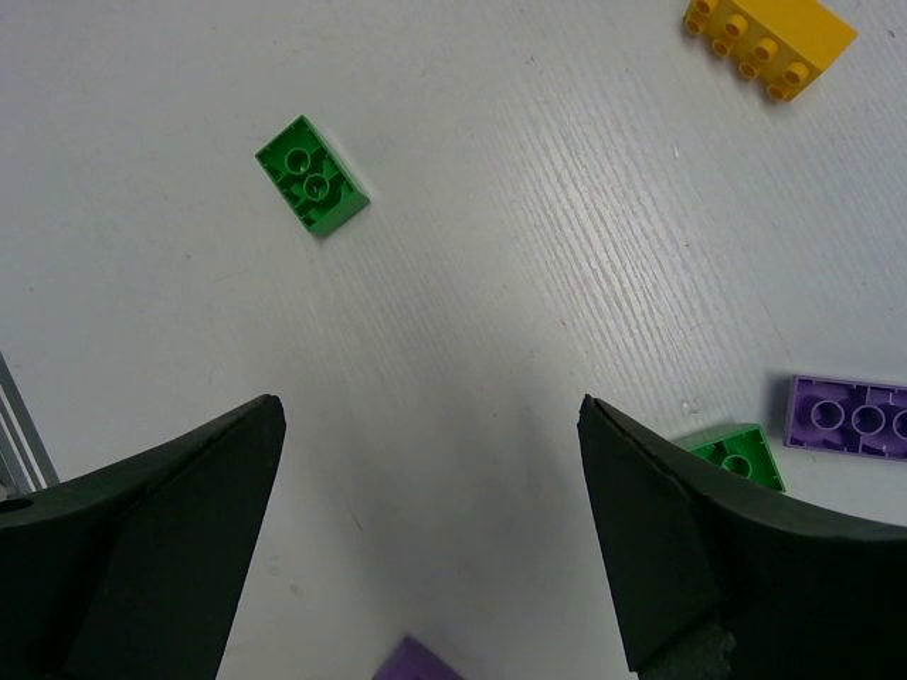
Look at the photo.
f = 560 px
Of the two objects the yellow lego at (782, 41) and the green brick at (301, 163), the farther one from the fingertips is the yellow lego.
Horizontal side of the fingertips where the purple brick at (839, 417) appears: right
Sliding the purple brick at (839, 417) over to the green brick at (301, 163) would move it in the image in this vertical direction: up.
